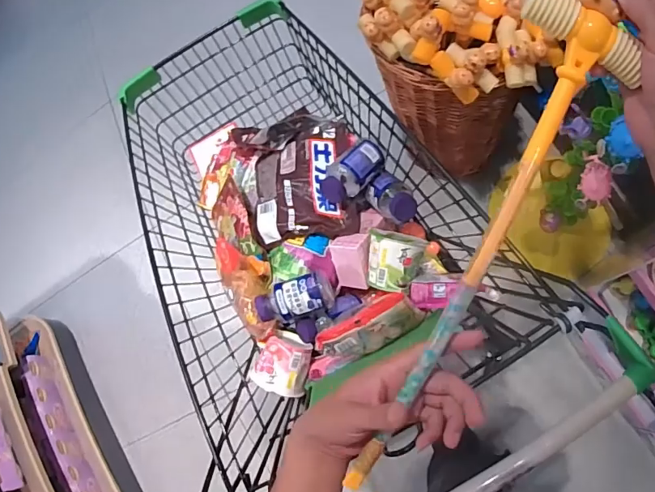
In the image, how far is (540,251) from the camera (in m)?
1.266

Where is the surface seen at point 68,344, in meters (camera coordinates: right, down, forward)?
(-0.860, 0.337, 1.471)

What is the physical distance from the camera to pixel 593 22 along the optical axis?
292 mm

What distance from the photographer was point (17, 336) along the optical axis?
1.338 metres

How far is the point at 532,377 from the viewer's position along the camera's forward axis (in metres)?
1.174

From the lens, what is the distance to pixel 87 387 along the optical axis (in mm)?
1432

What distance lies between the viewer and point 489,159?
1300 mm

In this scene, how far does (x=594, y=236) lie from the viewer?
1236mm

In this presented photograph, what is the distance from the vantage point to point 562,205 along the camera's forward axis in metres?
1.122

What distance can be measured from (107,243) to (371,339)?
123.1 cm

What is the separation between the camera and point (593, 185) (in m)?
0.731

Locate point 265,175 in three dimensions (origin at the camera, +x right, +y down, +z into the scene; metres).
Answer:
(-0.119, -0.132, 0.936)

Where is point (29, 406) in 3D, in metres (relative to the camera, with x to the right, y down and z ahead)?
(-0.875, 0.477, 1.210)
